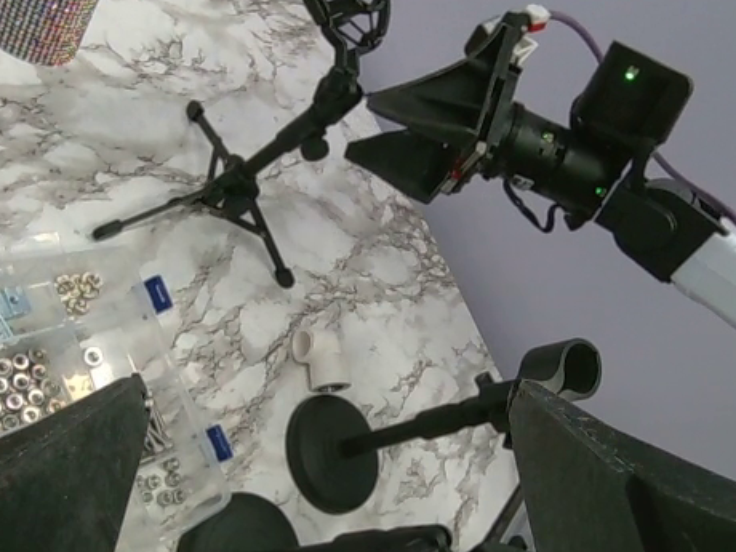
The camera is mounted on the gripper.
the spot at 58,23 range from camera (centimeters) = 23.9
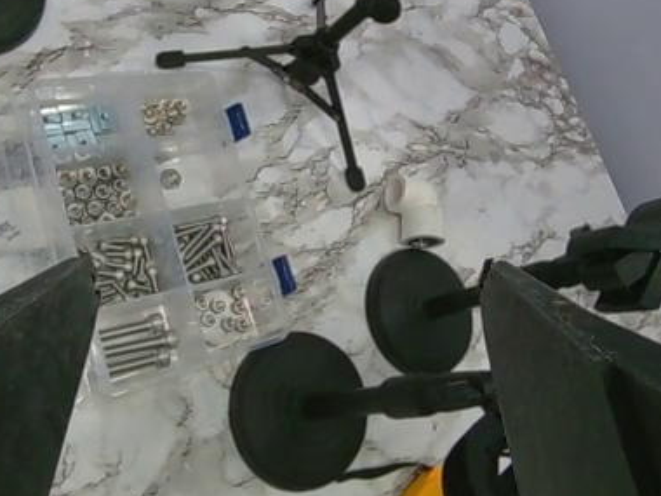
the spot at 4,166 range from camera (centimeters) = 42.5
